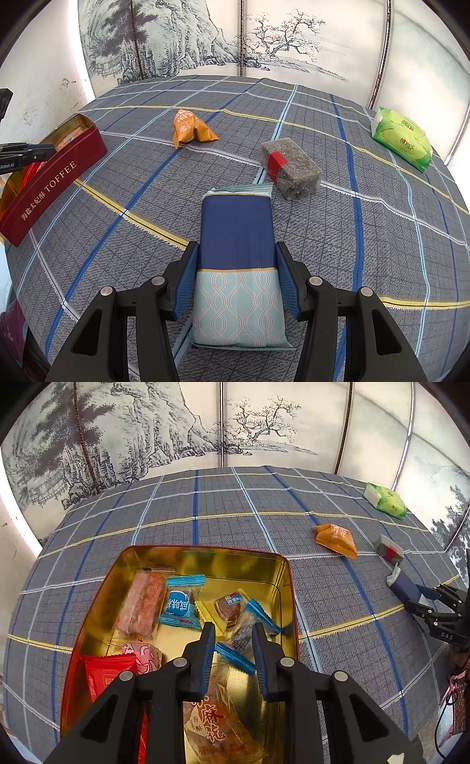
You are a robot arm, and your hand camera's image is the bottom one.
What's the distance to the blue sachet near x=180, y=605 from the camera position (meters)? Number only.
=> 0.161
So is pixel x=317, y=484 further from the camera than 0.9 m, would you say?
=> No
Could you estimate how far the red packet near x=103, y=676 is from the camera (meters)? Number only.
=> 0.103
